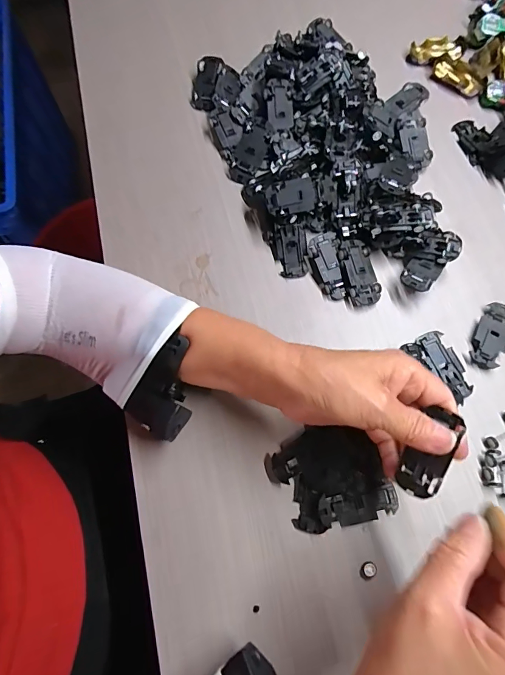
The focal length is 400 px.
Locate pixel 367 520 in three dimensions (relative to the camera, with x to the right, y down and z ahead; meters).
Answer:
(0.093, 0.147, 0.316)

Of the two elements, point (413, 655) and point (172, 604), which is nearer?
point (413, 655)

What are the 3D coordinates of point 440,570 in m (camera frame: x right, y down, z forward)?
(0.103, 0.127, 0.213)

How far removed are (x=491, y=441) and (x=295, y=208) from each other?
0.274m

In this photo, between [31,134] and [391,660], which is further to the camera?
[31,134]

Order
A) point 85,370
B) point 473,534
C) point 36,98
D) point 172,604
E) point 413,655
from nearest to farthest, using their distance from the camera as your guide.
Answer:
point 413,655, point 473,534, point 172,604, point 85,370, point 36,98

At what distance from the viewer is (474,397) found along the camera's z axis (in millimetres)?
354

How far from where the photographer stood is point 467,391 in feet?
1.164

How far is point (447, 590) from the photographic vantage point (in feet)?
0.676

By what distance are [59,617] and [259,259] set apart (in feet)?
1.185

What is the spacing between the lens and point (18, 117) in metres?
1.082

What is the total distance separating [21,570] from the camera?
1.039 ft

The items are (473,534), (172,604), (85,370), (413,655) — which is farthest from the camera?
(85,370)

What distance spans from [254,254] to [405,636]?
0.323m

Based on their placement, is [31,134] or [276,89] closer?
[276,89]

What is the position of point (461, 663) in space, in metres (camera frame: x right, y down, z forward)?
(0.100, 0.156, 0.187)

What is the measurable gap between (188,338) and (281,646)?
0.236m

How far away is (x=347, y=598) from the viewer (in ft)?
0.983

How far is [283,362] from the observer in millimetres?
270

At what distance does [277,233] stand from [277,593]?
317 mm

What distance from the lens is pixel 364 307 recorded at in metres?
0.385

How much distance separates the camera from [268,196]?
38.2 cm

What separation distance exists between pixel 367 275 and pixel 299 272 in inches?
2.59
